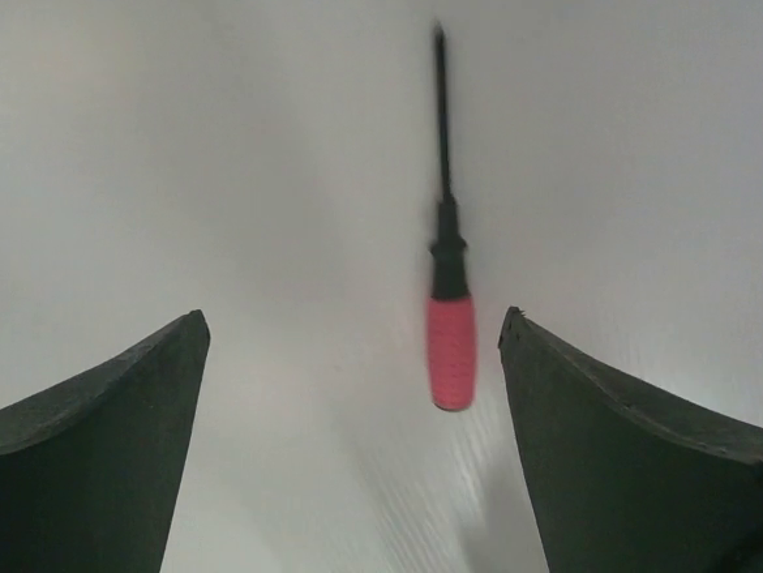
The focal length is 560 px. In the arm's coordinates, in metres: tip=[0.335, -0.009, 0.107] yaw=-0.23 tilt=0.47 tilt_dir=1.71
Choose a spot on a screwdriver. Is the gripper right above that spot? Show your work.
Screwdriver: at (453, 345)
Going straight down, the gripper lands at: (397, 196)
Error right in the image ~ 0.028 m
Error up in the image ~ -0.064 m
Image right, in the arm's axes = (cos(yaw), sin(yaw)) = (cos(-0.23), sin(-0.23)) = (0.974, -0.228)
Image up, in the arm's axes = (-sin(yaw), cos(yaw)) = (0.228, 0.974)
Move = error right * image right + error up * image up = 0.028 * (0.974, -0.228) + (-0.064) * (0.228, 0.974) = (0.013, -0.069) m
Target = tip + move = (0.335, -0.009) + (0.013, -0.069) = (0.348, -0.078) m
Distance to move = sqrt(0.013**2 + (-0.069)**2) = 0.070 m
Lined up (within 0.02 m)? 0.070 >= 0.02, so no
